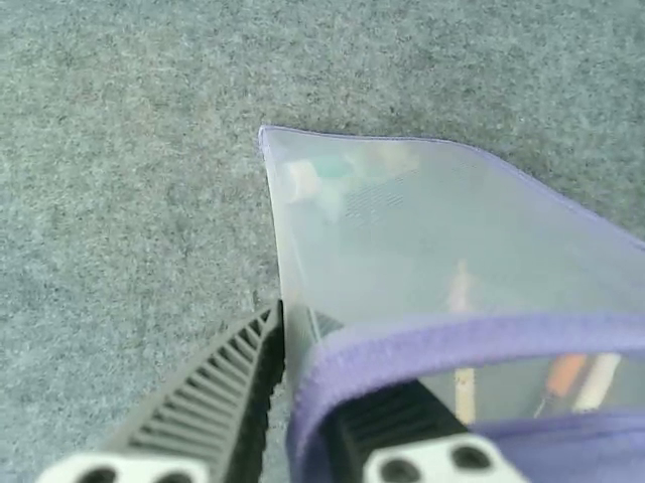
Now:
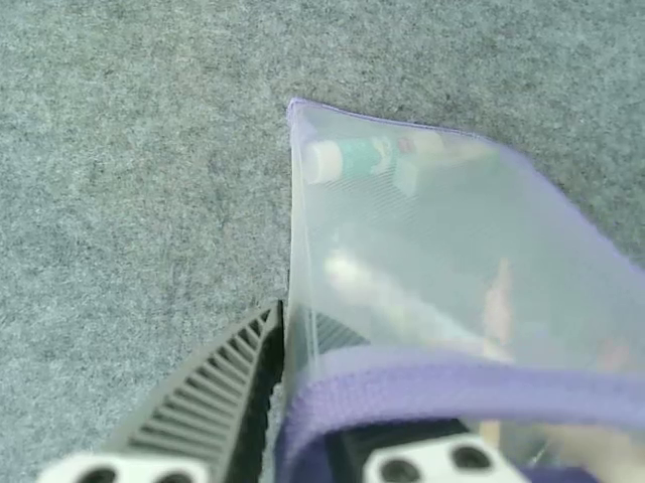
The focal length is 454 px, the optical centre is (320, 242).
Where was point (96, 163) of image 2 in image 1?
[57, 207]
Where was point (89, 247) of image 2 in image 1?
[56, 288]
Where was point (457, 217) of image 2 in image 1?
[410, 224]
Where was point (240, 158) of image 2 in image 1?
[197, 188]
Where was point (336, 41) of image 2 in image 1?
[279, 67]
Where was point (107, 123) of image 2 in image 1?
[64, 167]
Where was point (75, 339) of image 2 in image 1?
[50, 381]
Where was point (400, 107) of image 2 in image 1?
[347, 123]
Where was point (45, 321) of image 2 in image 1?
[19, 366]
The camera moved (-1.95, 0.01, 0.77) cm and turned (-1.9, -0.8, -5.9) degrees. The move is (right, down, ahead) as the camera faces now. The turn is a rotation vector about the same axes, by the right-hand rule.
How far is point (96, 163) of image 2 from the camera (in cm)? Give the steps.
Same point in image 1: (57, 207)
Lens distortion: small
Without the rotation = (57, 207) rotated by (1.9, 0.8, 5.9) degrees = (70, 166)
Parallax in x = 70 - 96 = -26 px
Pixels from centre = 70 - 320 = -250 px
Depth = (focal length · move right - pixels from centre · move ahead) / parallax = (454 · (-1.95) - (-250) · 0.77) / (-26) = (-885.3 - (-192.5)) / (-26) = -692.8 / (-26) = 26.6 cm
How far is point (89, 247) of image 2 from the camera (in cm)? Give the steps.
Same point in image 1: (56, 288)
Lens distortion: small
Without the rotation = (56, 288) rotated by (1.9, 0.8, 5.9) degrees = (62, 246)
Parallax in x = 62 - 89 = -27 px
Pixels from centre = 62 - 320 = -258 px
Depth = (focal length · move right - pixels from centre · move ahead) / parallax = (454 · (-1.95) - (-258) · 0.77) / (-27) = (-885.3 - (-198.66)) / (-27) = -686.64 / (-27) = 25.4 cm
